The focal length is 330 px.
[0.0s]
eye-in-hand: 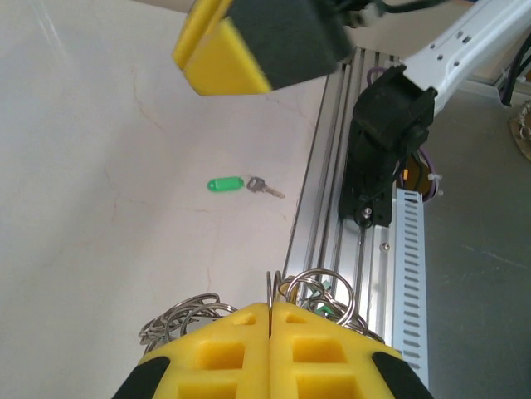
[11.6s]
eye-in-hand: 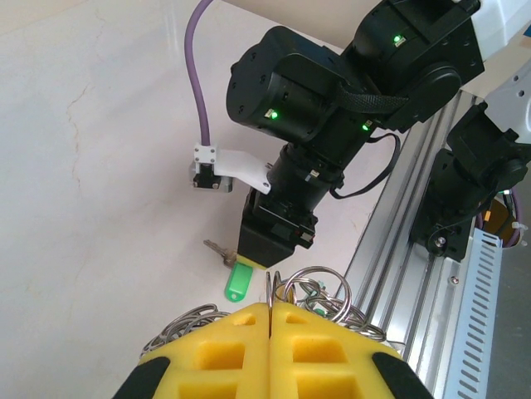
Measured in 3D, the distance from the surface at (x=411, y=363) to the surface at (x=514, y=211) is 11.4 inches.
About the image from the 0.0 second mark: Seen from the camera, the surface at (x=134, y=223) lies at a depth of 15.7 inches.
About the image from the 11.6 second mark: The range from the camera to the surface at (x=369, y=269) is 15.7 inches.
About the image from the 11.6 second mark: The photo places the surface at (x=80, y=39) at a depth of 23.4 inches.
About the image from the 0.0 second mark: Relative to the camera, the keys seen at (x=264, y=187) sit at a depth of 17.7 inches.
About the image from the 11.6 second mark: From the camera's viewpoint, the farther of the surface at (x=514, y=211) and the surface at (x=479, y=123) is the surface at (x=514, y=211).
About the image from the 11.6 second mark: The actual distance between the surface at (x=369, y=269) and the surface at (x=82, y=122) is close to 17.8 inches.
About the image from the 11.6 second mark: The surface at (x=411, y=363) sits 13.3 inches from the camera.
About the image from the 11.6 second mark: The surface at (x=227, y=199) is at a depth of 16.8 inches.
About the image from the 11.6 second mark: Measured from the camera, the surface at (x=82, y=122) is 18.7 inches away.
